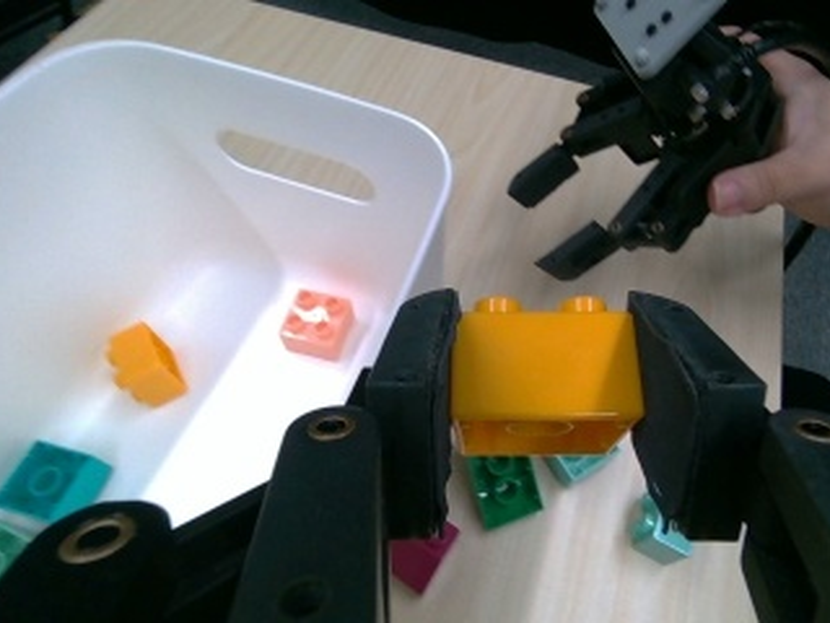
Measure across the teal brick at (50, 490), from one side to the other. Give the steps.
True size ≈ 3.3 cm
Edge pixels: (42, 520), (62, 447)
Size in pixels = √((62 - 42)² + (520 - 447)²) = 76 px
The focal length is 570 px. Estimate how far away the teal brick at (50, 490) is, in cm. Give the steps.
Depth = focal length · true size / size in pixels = 570 · 3.3 / 76 = 24.8 cm
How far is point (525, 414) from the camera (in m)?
0.094
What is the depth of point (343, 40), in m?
0.491
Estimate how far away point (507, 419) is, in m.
0.095
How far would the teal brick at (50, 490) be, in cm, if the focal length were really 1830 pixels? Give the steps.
Depth = focal length · true size / size in pixels = 1830 · 3.3 / 76 = 79.5 cm
